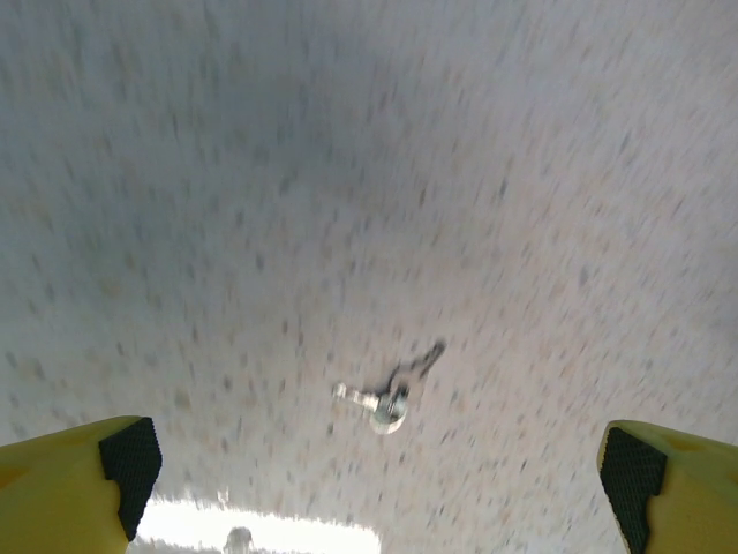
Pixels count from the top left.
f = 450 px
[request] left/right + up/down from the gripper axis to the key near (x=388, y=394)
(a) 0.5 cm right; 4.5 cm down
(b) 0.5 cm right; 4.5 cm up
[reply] a
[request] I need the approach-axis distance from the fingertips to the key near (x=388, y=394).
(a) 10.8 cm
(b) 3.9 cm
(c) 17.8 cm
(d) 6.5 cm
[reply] d
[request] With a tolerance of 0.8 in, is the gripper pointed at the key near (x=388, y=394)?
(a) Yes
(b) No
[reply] b
